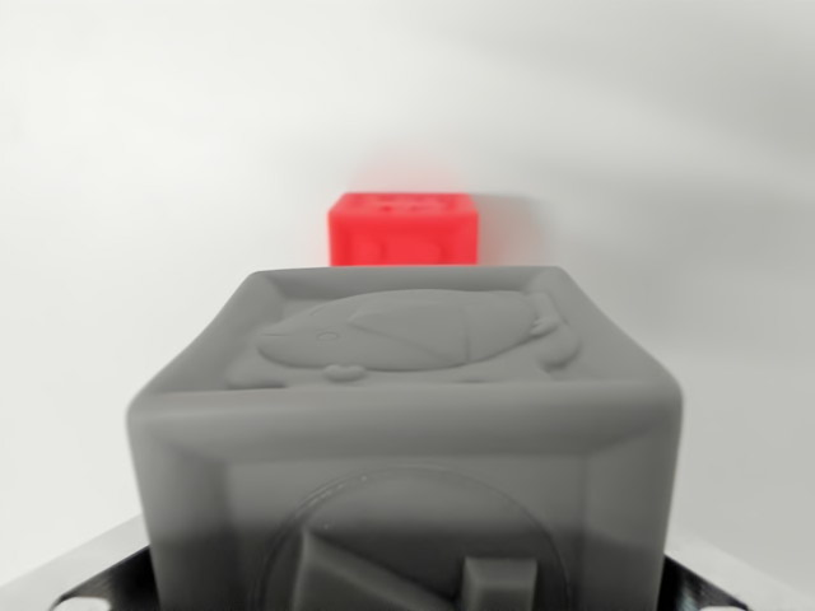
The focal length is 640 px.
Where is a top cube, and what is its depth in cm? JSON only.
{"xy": [377, 228], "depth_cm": 22.9}
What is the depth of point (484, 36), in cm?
25.8
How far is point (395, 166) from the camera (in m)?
0.272
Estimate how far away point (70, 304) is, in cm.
29.0
